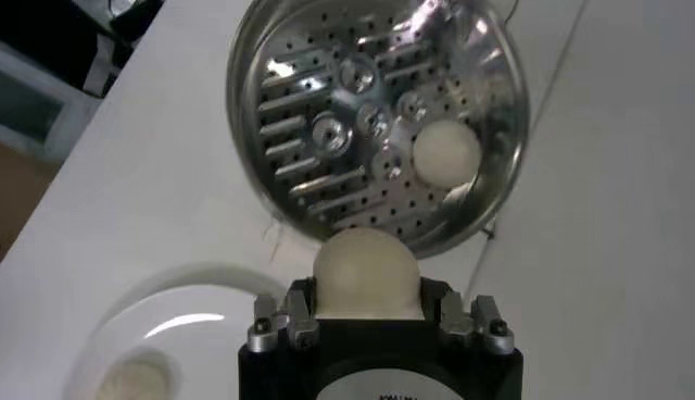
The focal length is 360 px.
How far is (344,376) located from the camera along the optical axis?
0.424ft

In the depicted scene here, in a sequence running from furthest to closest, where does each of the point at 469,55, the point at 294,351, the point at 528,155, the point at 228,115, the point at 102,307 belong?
the point at 528,155 → the point at 102,307 → the point at 469,55 → the point at 228,115 → the point at 294,351

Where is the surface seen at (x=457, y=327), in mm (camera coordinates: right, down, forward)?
(46, 53, 154)

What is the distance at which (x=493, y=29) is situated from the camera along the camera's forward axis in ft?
1.211

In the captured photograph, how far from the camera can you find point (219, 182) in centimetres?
50.0

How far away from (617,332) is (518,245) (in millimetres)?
249

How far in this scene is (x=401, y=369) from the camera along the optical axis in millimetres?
135

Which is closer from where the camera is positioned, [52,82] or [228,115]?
[228,115]

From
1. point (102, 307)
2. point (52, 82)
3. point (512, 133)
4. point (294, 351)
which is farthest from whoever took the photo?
point (52, 82)

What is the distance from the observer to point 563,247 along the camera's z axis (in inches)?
24.16

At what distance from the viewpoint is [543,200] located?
61.1cm

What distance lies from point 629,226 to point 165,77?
0.806 m

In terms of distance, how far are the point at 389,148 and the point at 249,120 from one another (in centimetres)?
15.3

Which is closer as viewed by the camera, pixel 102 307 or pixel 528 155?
pixel 102 307

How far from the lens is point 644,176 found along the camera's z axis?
665 millimetres

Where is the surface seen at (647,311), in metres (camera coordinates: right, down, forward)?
(0.536, 0.194, 0.646)

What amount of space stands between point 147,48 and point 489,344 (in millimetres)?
550

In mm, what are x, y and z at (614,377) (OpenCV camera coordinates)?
(456, 301, 620)

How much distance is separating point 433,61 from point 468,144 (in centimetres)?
11.5

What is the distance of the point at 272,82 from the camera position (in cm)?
37.6

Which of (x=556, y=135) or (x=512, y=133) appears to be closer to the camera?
(x=512, y=133)

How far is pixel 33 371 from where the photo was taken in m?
0.436

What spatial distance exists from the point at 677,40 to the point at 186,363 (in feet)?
3.399
